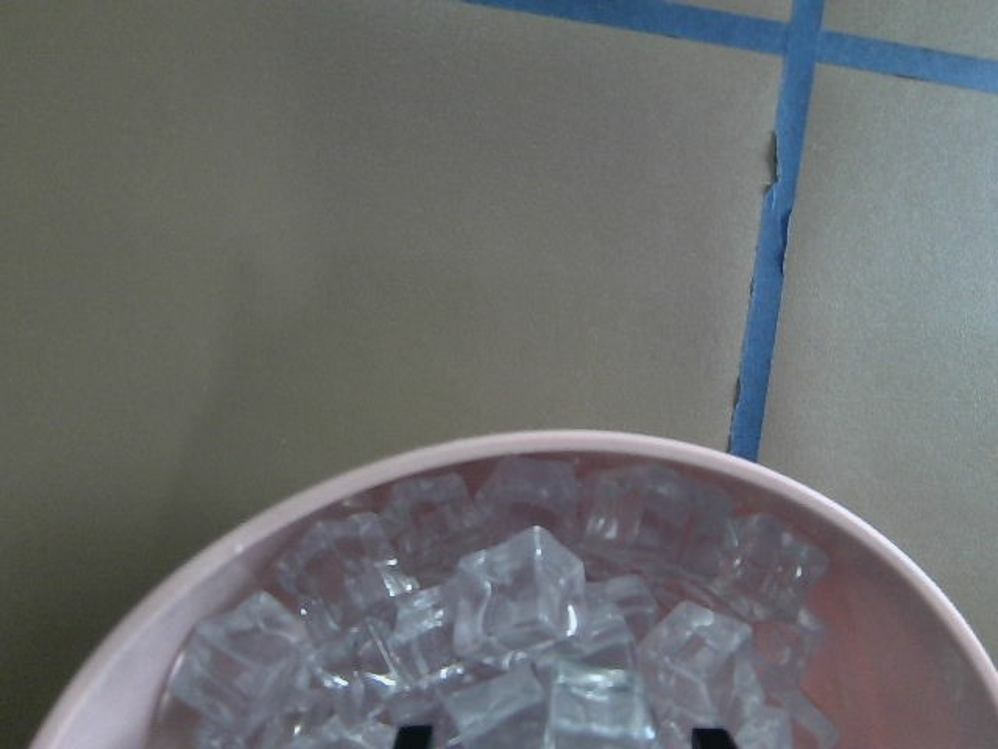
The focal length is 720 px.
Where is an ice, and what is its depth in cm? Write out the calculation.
Position in the image: (598, 710)
Opposite edges: (549, 705), (647, 705)
Size in pixels = 647 - 549 = 98 px
Physical size ≈ 2.2 cm
Depth = focal length * physical size / size in pixels = 720 * 2.2 / 98 = 16.2 cm
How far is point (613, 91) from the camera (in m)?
0.220
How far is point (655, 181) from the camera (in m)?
0.223
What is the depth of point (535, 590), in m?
0.152
